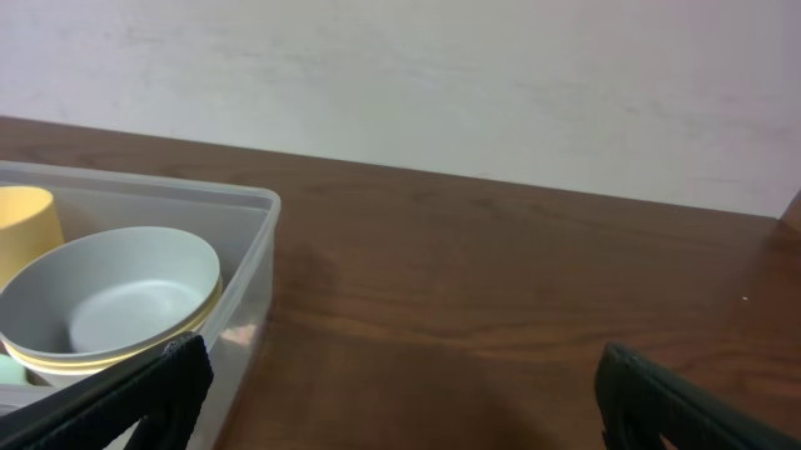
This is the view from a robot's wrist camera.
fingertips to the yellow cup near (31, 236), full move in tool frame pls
9.4 in to the left, 1.8 in down, 6.3 in forward

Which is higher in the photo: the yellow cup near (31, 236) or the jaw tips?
the yellow cup near (31, 236)

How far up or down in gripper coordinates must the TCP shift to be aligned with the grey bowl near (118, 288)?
3.9 in down

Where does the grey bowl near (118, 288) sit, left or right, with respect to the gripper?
left

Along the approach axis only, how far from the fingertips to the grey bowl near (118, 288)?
7.1 in

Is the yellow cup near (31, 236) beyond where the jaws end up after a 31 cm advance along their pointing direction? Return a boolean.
false

